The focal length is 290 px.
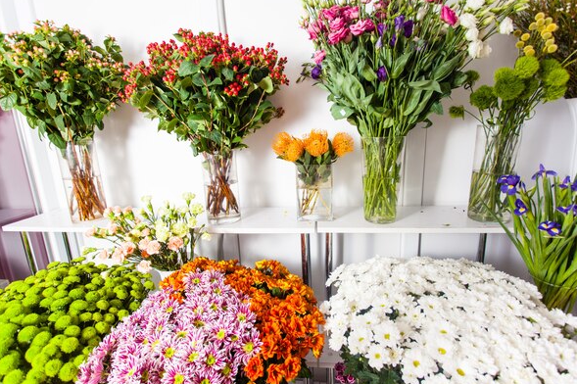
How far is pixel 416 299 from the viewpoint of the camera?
646 millimetres

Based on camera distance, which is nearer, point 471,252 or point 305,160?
point 305,160

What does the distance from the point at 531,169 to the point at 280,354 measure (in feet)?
3.09

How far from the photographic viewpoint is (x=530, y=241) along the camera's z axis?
729 mm

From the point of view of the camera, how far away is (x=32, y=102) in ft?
2.78

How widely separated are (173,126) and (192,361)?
1.90 feet

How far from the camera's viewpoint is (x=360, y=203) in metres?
1.02

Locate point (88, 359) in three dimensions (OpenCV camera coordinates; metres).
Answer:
(-0.39, 0.32, 0.57)

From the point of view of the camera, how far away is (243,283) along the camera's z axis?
28.3 inches

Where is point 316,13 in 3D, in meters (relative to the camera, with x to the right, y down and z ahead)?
(0.07, -0.45, 0.74)

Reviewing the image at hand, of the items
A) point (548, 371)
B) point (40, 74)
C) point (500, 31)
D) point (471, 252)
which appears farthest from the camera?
point (471, 252)

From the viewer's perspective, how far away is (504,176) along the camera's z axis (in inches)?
28.2

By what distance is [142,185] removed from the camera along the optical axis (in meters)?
1.09

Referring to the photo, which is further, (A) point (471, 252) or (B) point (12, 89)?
(A) point (471, 252)

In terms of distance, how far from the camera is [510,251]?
38.9 inches

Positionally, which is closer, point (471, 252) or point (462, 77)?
point (462, 77)

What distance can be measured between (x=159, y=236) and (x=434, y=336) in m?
0.69

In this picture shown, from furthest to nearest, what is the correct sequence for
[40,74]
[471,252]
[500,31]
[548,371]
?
1. [471,252]
2. [40,74]
3. [500,31]
4. [548,371]

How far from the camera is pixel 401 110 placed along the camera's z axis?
2.40ft

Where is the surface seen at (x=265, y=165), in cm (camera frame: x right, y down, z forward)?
(-8, -9, 102)

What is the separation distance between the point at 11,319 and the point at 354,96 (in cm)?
91

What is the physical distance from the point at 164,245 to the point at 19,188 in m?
0.88

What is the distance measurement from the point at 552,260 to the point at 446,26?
60 centimetres
